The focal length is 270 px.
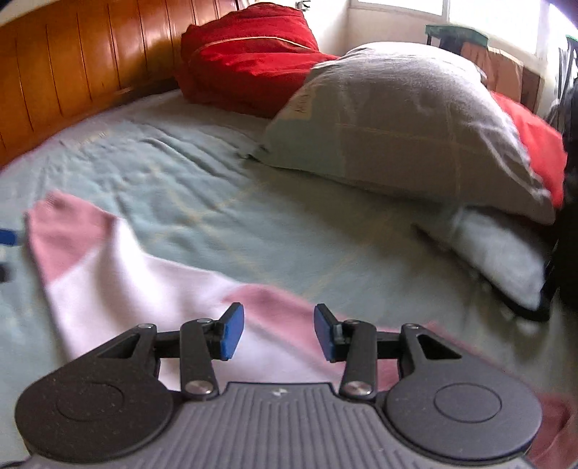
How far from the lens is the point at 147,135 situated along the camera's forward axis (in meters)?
0.51

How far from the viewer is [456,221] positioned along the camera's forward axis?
0.30 metres

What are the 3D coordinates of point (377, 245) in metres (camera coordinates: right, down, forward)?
(0.103, -0.003, 0.270)

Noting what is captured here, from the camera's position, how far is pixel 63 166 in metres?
0.42

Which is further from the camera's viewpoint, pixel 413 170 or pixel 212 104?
pixel 212 104

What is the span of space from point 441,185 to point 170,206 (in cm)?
33.6

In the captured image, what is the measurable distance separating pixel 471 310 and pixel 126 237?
365mm

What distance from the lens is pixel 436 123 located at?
0.889 feet

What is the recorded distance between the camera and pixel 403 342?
0.08 metres

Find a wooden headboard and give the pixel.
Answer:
[72,69]

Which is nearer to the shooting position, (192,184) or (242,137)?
(192,184)

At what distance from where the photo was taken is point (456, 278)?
23.4 cm

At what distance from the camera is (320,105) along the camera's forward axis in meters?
0.35

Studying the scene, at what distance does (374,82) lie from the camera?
325mm

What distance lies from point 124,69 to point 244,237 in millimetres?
966

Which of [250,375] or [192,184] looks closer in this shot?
[250,375]

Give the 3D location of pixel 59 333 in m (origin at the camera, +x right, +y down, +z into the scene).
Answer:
(-0.198, 0.077, 0.172)

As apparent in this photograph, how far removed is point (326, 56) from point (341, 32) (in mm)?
1586

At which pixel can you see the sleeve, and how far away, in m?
(119, 260), 0.237 m
